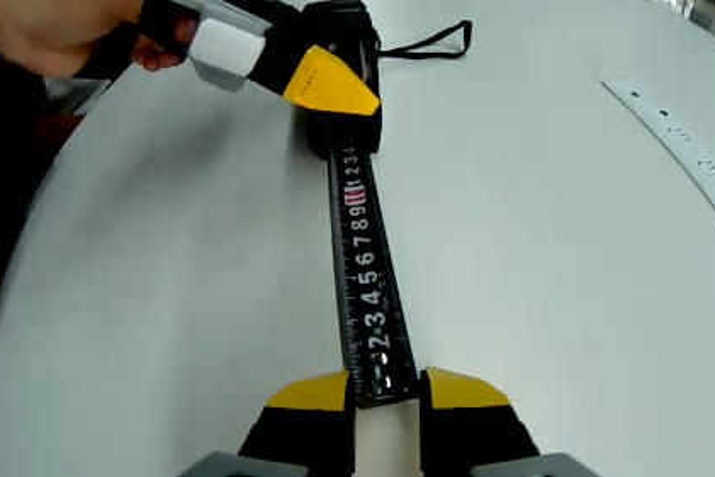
<question>When the tape measure located at x=379, y=364 is spotted after the power strip located at x=659, y=123 during a straight side-to-side glance across the photo, toward which side, left or right, is the glance moving?</question>
<answer>left</answer>
<question>If a loop walks image rows from top to bottom, which of the tape measure located at x=379, y=364 or the power strip located at x=659, y=123 does it hit first?</question>
<answer>the power strip</answer>
<question>If someone accidentally deleted half the image and the power strip located at x=659, y=123 survived, which half went, right or left?</question>
<answer>left</answer>
<question>Does a band rising from the image's bottom edge touch the tape measure located at x=379, y=364 before it touches the power strip located at x=659, y=123?</question>
<answer>yes</answer>
<question>After exchanging the positions of the tape measure located at x=379, y=364 and the power strip located at x=659, y=123, would the camera see the power strip located at x=659, y=123 as the more distant of the two?</question>
<answer>no</answer>
